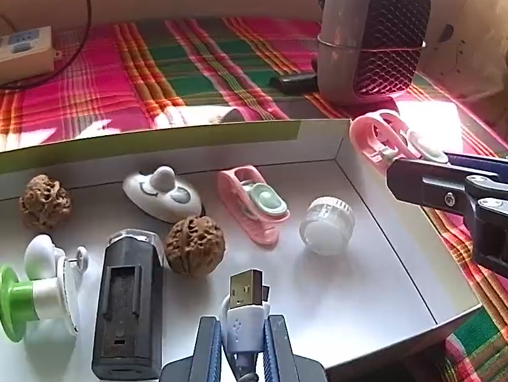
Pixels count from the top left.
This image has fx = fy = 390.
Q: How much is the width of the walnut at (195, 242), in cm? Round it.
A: 3
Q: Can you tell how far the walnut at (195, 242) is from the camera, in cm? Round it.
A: 17
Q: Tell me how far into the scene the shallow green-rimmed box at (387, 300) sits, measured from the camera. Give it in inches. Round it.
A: 8
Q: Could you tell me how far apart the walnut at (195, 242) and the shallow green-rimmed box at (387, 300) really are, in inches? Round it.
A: 4
